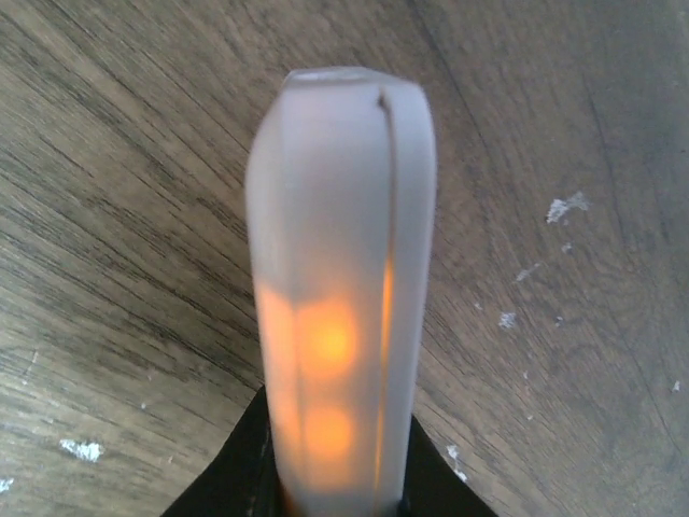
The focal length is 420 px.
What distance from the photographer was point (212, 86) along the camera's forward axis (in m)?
0.087

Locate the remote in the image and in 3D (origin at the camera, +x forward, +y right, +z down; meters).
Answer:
(342,268), at (0.045, 0.000, 0.001)

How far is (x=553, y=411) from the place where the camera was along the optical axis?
7.45 inches

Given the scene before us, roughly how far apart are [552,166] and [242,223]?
0.349 feet

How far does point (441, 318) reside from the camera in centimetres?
13.8

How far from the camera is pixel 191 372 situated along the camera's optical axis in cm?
10.3

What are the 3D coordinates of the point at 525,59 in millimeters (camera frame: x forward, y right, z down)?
(123, 54, -59)

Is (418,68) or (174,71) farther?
(418,68)

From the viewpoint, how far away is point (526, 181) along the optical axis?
0.453ft

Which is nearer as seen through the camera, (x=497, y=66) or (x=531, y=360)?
(x=497, y=66)

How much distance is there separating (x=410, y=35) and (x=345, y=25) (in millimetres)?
18

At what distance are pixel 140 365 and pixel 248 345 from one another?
0.025 meters

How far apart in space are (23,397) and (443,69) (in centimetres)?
12.6

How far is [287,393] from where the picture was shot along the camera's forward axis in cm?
5.1

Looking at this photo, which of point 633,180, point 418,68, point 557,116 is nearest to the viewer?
point 418,68

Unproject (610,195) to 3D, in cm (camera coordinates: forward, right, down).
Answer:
(16.1, 10.4, -2.4)

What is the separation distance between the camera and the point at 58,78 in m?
0.075

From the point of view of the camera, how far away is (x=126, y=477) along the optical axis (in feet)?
0.341
